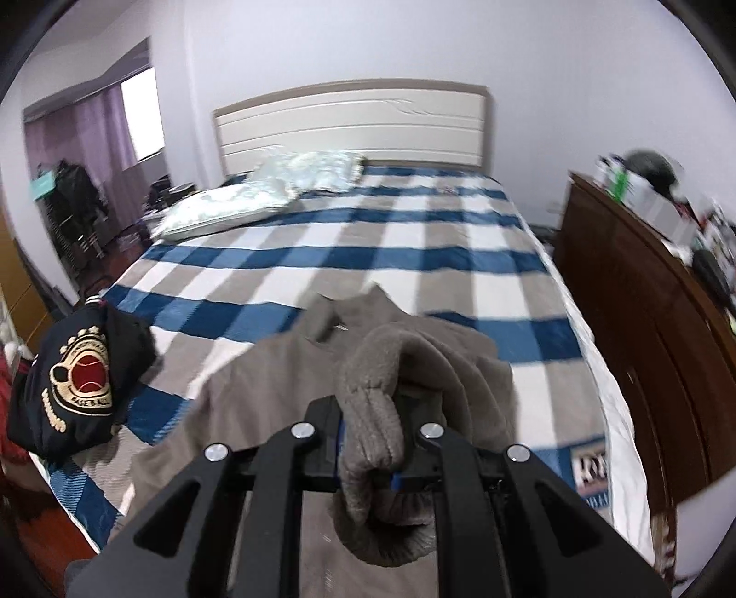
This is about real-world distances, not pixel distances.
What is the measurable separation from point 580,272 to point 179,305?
4.907 ft

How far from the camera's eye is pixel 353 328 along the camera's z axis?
1.927 feet

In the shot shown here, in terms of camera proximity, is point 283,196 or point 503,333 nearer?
point 503,333

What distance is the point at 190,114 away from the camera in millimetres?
1423

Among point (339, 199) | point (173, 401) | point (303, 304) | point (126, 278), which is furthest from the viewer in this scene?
point (339, 199)

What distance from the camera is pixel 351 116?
139.6 cm

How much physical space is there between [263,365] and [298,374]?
72mm

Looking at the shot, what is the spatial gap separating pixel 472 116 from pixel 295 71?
3.644 ft

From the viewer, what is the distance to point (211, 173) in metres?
1.732

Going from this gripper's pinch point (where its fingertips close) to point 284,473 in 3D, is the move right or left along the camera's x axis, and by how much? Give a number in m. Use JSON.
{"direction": "left", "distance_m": 0.024}

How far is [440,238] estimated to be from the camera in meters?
0.917

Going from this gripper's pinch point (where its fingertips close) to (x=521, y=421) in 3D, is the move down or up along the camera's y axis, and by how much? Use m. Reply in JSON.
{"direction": "down", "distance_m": 0.163}

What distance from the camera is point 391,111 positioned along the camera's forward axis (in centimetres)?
134.9

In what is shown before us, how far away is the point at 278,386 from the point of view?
1.510ft

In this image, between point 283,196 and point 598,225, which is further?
point 283,196

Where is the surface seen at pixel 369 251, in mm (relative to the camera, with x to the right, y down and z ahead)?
(4, -180, 892)

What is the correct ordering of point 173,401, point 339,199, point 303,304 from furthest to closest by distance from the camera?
1. point 339,199
2. point 303,304
3. point 173,401

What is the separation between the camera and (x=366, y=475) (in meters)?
0.073

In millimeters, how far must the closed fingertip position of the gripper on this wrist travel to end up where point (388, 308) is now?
458

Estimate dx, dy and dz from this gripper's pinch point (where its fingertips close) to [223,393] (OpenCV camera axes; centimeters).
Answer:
(-26.6, 12.0, 32.2)

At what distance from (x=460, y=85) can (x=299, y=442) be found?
70.96 inches

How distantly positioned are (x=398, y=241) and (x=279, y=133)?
49.09 inches

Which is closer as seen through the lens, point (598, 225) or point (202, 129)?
point (598, 225)

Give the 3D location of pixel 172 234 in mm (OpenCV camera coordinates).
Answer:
(-878, -327, 1015)

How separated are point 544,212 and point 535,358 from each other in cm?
158.8

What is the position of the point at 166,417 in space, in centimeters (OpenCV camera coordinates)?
(-41.9, 22.8, 44.1)

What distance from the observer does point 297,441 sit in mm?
79
